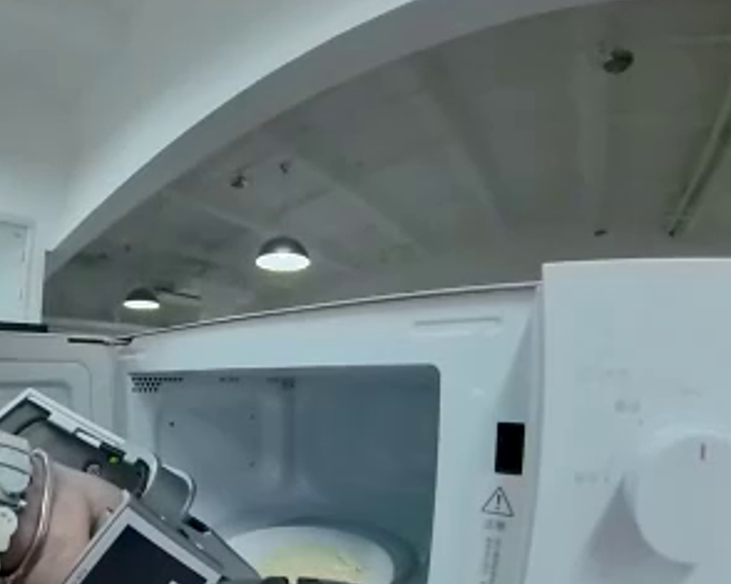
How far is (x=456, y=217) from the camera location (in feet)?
17.22

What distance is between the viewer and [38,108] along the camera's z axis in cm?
262.3

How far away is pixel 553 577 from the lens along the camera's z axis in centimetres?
10.5

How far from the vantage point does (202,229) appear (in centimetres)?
471.1

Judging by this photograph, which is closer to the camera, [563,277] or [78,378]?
[563,277]

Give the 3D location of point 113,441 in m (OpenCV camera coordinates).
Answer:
(-0.128, 0.070, 0.152)

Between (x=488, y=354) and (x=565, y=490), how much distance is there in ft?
0.22

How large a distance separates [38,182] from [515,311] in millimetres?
3856

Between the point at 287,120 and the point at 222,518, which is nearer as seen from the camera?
the point at 222,518

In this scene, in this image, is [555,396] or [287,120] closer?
[555,396]

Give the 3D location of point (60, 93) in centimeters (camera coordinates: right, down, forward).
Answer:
(-258.3, -201.2, 273.6)

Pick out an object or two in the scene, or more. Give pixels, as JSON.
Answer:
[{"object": "plate", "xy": [314, 552]}]

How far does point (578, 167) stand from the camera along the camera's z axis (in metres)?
4.04

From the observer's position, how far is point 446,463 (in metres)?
0.16

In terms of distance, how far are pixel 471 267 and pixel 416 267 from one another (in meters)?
0.88

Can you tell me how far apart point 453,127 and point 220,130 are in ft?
8.41

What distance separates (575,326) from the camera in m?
0.13

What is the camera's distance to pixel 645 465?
0.342ft
